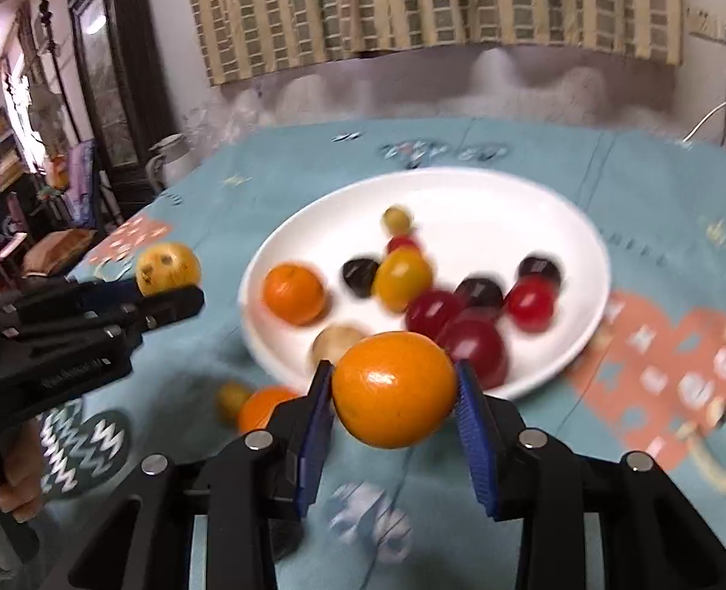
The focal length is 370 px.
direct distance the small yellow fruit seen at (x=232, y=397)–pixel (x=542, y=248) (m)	0.238
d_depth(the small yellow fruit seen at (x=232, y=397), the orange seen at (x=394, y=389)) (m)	0.102
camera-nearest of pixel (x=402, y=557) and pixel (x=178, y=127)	pixel (x=402, y=557)
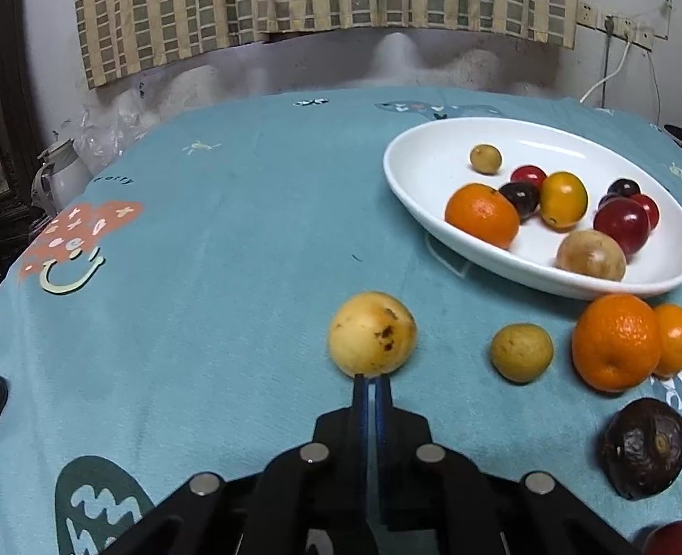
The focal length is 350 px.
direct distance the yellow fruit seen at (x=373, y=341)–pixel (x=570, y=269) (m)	0.116
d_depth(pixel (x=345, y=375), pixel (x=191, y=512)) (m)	0.098
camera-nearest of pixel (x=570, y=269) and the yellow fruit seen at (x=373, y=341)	yellow fruit seen at (x=373, y=341)
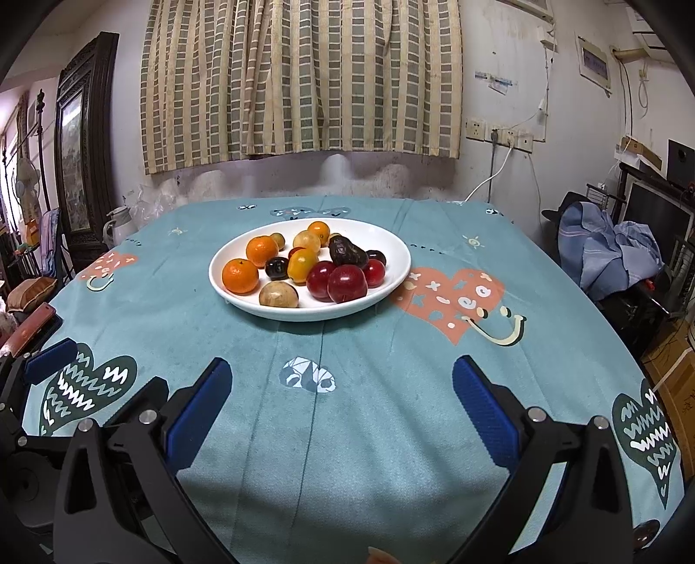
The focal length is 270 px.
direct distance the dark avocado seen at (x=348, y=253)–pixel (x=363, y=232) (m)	0.149
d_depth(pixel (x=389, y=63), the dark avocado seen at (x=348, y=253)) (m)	0.475
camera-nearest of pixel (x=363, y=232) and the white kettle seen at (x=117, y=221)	pixel (x=363, y=232)
